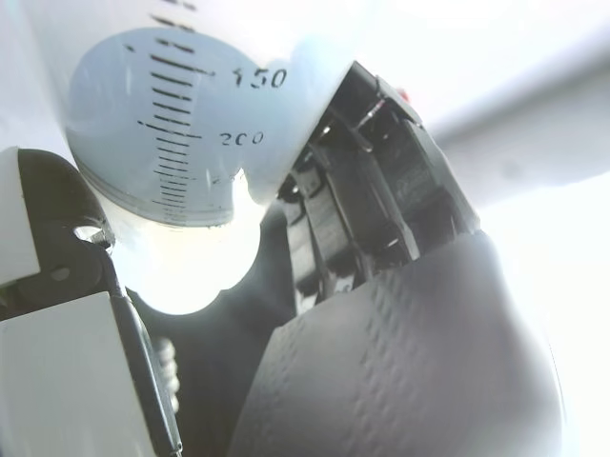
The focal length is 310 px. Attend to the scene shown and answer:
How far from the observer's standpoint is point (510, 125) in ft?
1.00

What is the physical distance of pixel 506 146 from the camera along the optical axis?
30.6 cm
